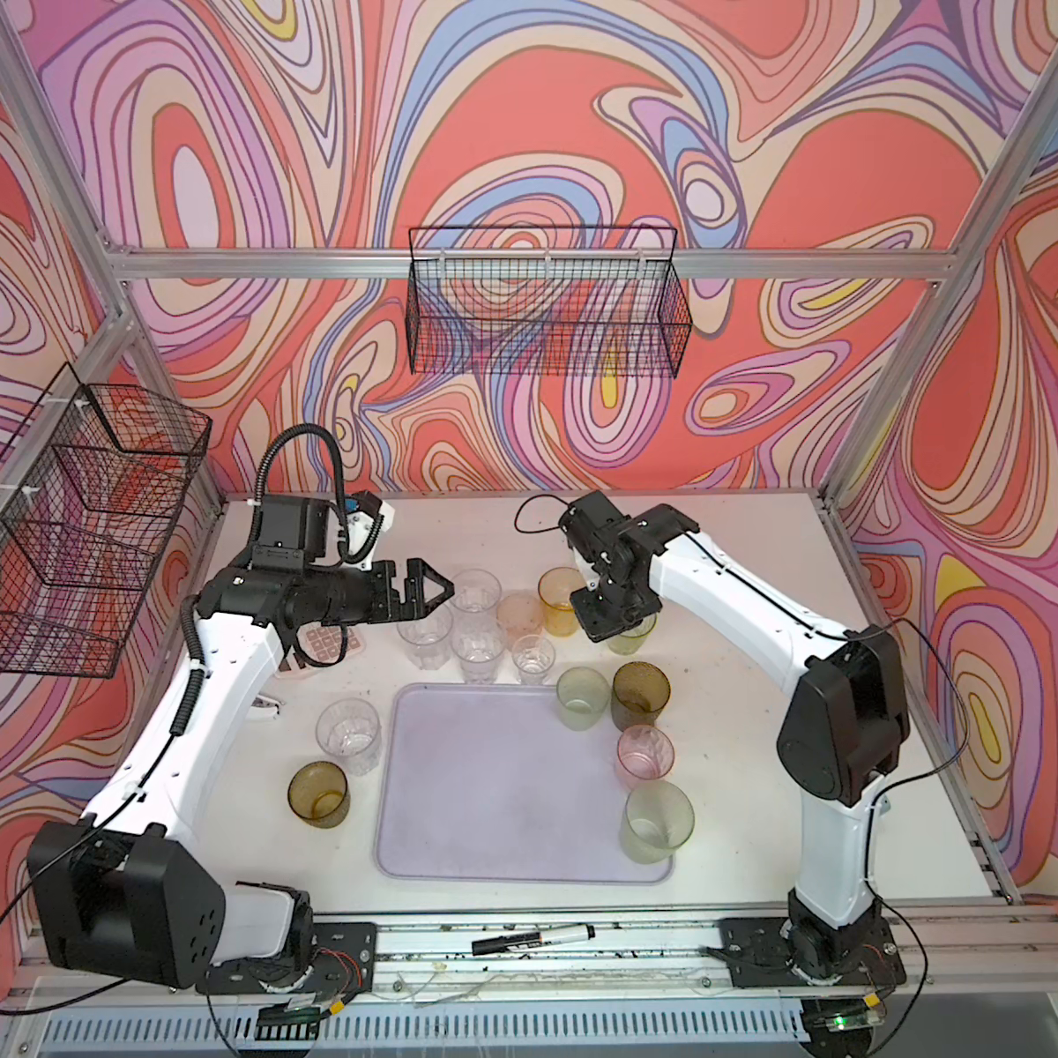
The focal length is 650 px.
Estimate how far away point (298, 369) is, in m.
1.066
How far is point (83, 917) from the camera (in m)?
0.425
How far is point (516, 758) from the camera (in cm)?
90.8
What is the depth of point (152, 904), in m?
0.396
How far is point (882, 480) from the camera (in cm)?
111.9
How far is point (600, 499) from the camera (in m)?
0.737
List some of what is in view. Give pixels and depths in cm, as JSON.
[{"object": "pale green frosted large cup", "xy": [658, 817], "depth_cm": 83.7}, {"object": "peach transparent cup", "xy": [519, 614], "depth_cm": 100.6}, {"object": "clear cup", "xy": [478, 641], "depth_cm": 100.5}, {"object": "clear cup near tray", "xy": [349, 729], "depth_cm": 91.6}, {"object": "clear cup", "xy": [475, 592], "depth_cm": 104.8}, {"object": "small white clip", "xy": [266, 709], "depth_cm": 93.5}]
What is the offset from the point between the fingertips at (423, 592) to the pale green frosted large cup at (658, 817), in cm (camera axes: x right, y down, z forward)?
29.8, 29.4, 5.3
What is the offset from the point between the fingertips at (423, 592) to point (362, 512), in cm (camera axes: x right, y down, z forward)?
-5.8, -9.2, -7.5
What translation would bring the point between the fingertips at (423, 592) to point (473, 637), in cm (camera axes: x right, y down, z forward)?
5.2, 7.9, 21.1
